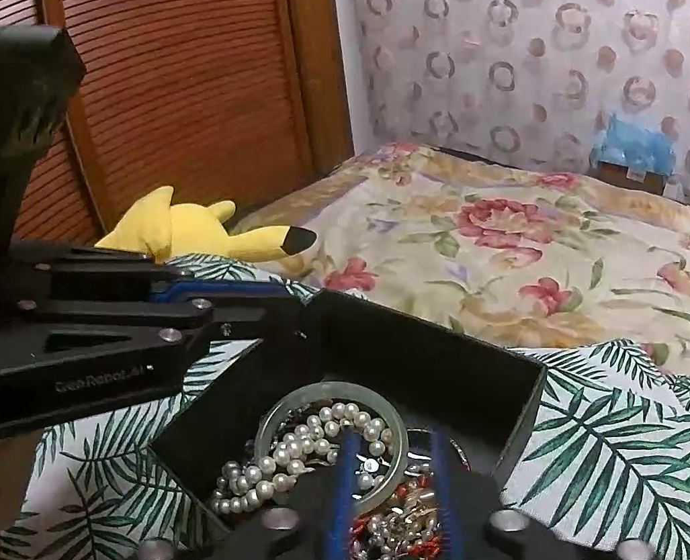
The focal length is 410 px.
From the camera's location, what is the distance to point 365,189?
3.821 feet

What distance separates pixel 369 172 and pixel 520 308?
28.93 inches

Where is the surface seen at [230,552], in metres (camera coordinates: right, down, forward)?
(-0.023, 0.050, 0.064)

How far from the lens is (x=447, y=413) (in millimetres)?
192

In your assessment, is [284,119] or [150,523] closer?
[150,523]

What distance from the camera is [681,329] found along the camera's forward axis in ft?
1.820

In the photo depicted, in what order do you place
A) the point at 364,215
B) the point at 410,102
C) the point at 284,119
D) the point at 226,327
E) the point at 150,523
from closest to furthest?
the point at 226,327, the point at 150,523, the point at 364,215, the point at 284,119, the point at 410,102

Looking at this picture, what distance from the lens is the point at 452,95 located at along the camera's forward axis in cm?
187.3

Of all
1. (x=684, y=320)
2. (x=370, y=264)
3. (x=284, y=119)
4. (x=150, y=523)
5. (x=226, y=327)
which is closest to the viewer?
(x=226, y=327)

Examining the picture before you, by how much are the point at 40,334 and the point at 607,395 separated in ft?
0.839

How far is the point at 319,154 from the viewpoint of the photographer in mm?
1405

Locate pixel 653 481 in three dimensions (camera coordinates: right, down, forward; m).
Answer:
(0.149, 0.094, 0.142)

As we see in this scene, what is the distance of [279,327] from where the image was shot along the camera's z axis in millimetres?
171

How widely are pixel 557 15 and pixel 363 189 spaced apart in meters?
1.259

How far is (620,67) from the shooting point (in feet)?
4.325

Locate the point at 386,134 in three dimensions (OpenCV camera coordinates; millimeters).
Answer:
(216, -827, 2238)

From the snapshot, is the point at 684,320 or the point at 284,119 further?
the point at 284,119

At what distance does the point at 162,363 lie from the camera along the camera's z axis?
0.105 meters

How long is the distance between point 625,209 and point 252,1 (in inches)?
47.53

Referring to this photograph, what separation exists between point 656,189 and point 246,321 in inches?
69.54

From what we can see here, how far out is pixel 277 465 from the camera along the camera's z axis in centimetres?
16.5

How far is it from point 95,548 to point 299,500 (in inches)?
7.43

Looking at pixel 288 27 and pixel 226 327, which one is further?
pixel 288 27
